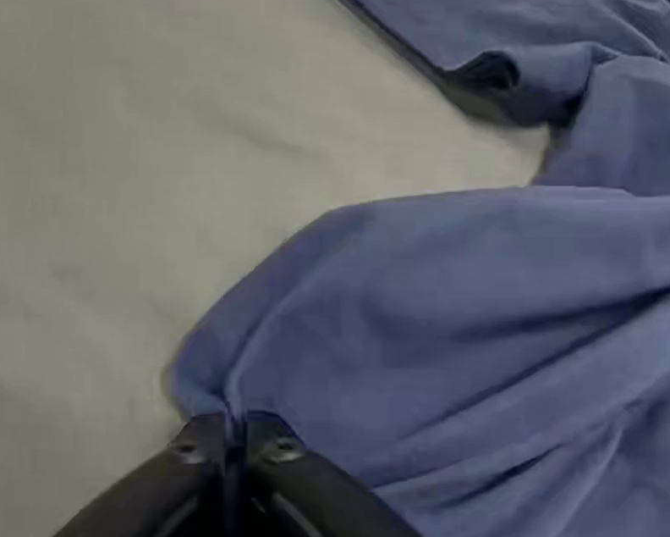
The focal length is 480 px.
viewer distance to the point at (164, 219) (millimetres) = 137
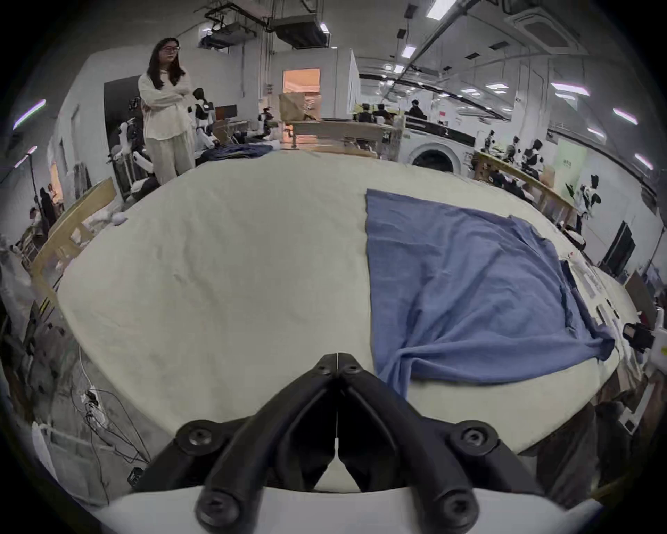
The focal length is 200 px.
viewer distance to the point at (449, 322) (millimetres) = 211
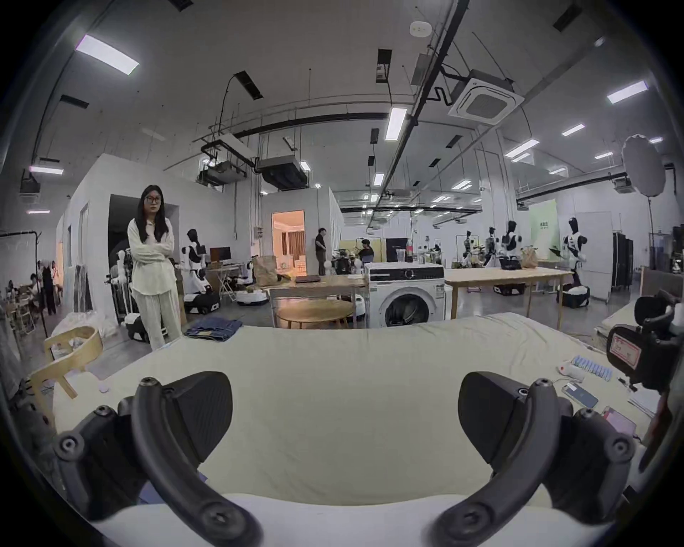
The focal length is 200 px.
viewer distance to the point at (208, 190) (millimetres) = 4666
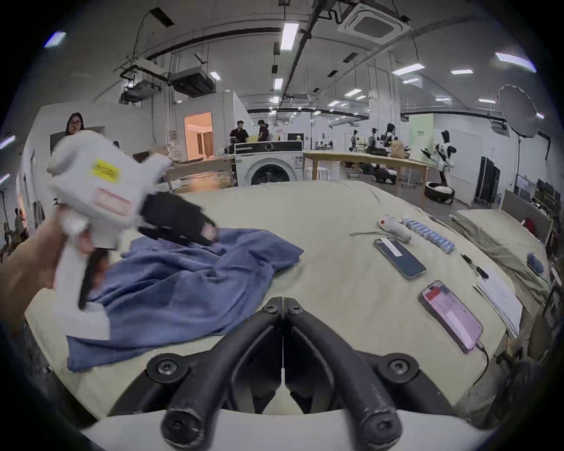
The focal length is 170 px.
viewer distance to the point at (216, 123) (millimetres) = 5060
